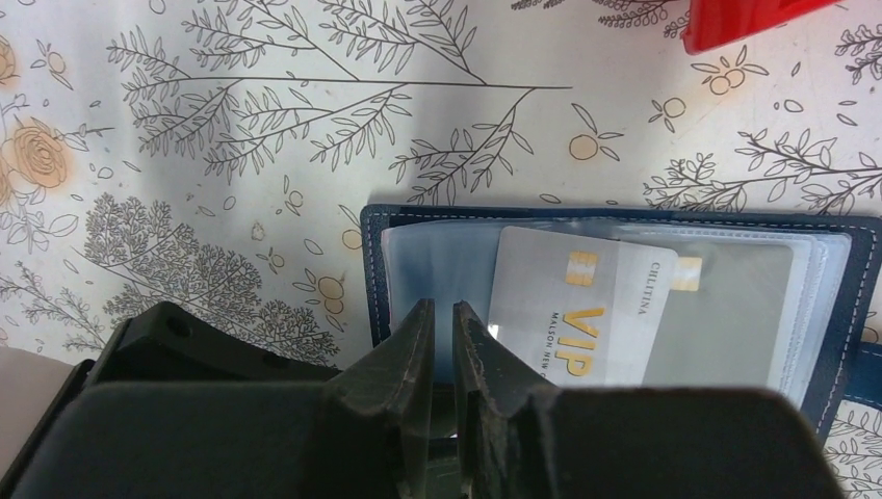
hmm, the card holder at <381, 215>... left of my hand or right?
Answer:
Left.
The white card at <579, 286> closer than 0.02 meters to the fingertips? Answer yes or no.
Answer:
No.
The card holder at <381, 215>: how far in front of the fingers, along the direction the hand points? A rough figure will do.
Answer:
Around 3 centimeters.
